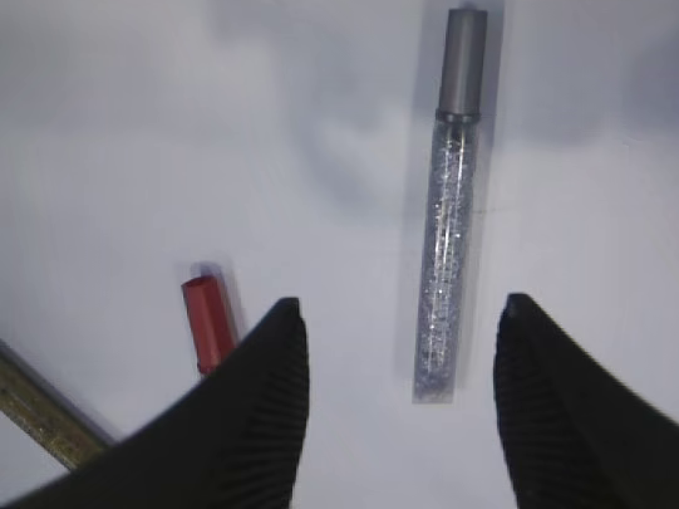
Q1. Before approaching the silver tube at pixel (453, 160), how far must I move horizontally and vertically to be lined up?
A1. right by 1.8 cm, up by 0.2 cm

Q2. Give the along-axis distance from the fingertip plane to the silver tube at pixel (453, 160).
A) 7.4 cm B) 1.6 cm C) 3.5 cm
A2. A

